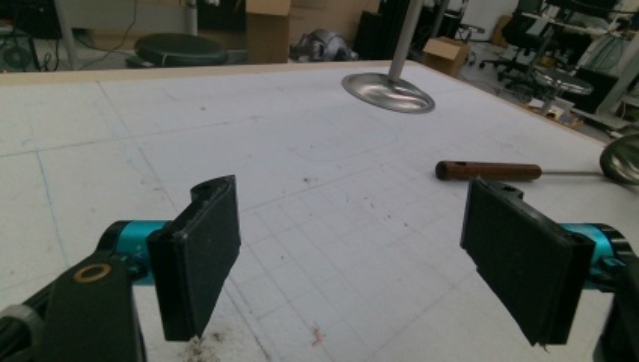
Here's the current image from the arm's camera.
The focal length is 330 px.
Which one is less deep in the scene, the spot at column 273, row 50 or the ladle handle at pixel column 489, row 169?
ladle handle at pixel column 489, row 169
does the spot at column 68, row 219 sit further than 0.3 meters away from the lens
No
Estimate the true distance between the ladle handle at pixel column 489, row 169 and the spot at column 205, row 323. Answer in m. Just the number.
0.319
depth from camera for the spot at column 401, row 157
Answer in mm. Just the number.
342
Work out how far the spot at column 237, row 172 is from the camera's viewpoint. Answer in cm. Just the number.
26.6
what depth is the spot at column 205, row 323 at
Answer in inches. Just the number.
3.0
